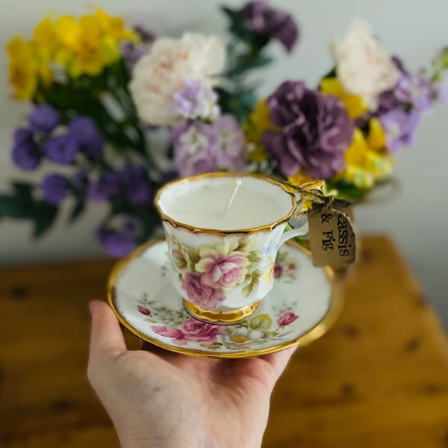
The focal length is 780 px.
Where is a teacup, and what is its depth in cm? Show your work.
Pixel: (225, 240)
Edges: (213, 322), (235, 174)
Apparent size = √((235 − 213)² + (322 − 174)²) = 150 px
Actual size ≈ 9.3 cm
Depth = focal length × actual size ÷ apparent size = 780 × 9.3 ÷ 150 = 48.4 cm
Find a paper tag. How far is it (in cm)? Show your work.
Pixel: (331, 237)
Edges: (328, 210), (336, 266)
Apparent size = √((336 − 328)² + (266 − 210)²) = 57 px
Actual size ≈ 3.5 cm
Depth = focal length × actual size ÷ apparent size = 780 × 3.5 ÷ 57 = 47.9 cm
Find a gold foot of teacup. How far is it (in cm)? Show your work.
Pixel: (220, 314)
Edges: (185, 308), (252, 313)
Apparent size = √((252 − 185)² + (313 − 308)²) = 67 px
Actual size ≈ 4.3 cm
Depth = focal length × actual size ÷ apparent size = 780 × 4.3 ÷ 67 = 50.1 cm
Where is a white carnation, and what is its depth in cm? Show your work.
Pixel: (173, 72)
Edges: (136, 104), (216, 36)
Apparent size = √((216 − 136)² + (104 − 36)²) = 105 px
Actual size ≈ 7.2 cm
Depth = focal length × actual size ÷ apparent size = 780 × 7.2 ÷ 105 = 53.5 cm
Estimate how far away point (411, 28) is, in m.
0.696
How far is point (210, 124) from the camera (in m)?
0.536
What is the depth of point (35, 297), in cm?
69.4
